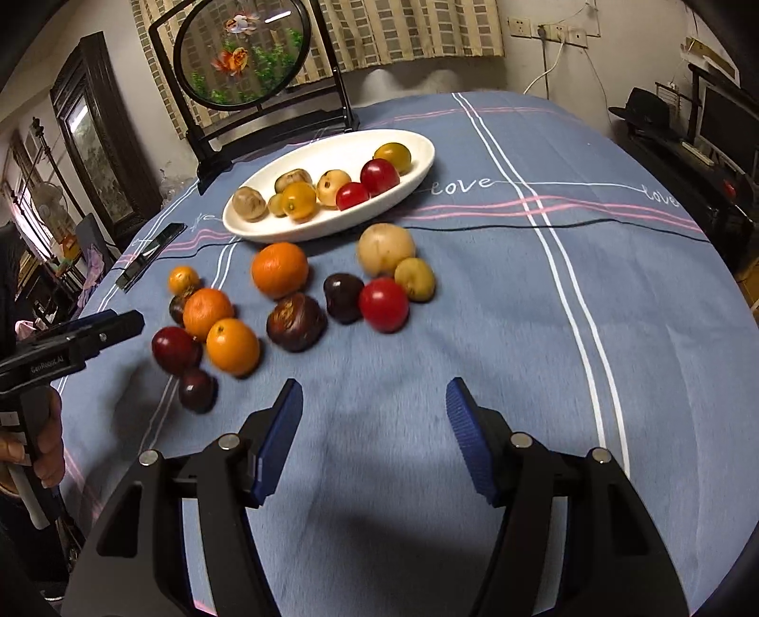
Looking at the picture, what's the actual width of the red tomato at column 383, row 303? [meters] Approximately 0.033 meters.
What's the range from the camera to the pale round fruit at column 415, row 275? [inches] Roughly 7.1 inches.
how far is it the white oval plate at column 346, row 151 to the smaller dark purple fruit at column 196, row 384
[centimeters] Just about 35.6 centimeters.
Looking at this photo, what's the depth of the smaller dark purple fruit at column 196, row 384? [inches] It's roughly 6.5 inches from the lens.
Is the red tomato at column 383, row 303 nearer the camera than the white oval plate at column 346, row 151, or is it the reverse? Closer: the red tomato
